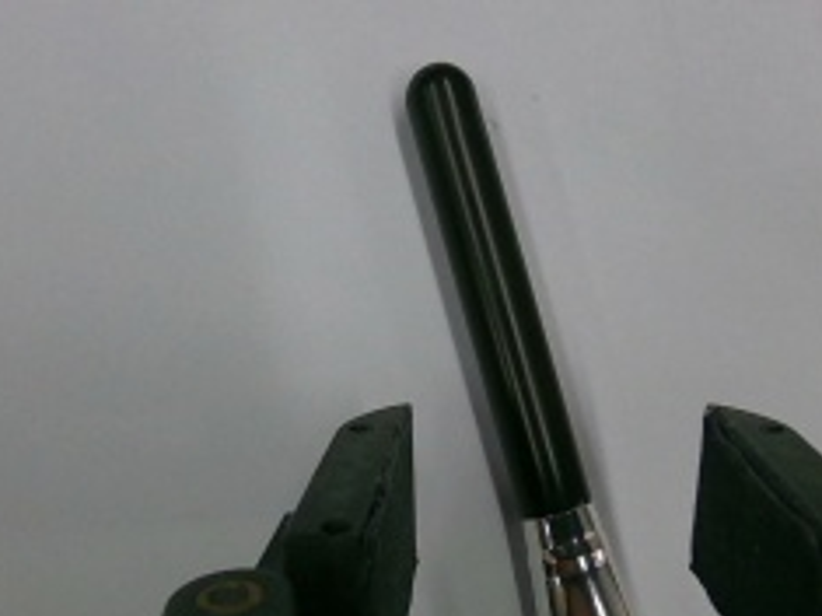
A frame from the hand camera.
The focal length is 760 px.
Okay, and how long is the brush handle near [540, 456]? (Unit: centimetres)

7.3 cm

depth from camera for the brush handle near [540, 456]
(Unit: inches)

4.6 in

